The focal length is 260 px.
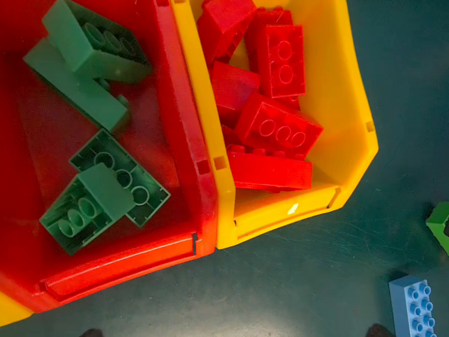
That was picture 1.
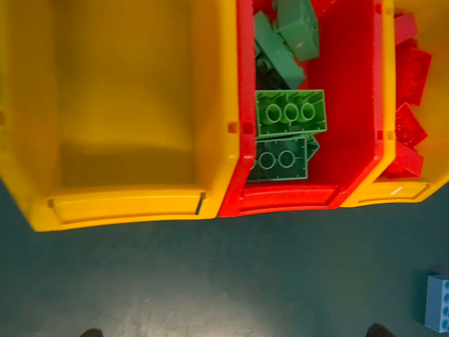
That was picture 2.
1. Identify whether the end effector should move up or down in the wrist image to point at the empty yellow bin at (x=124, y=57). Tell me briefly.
Up, in its own frame.
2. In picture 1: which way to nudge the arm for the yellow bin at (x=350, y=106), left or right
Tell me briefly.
right
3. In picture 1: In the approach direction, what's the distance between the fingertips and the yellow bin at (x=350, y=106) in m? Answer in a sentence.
It's 0.119 m.
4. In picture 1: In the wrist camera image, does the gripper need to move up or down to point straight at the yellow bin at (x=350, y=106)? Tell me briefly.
Up, toward the yellow bin at (x=350, y=106).
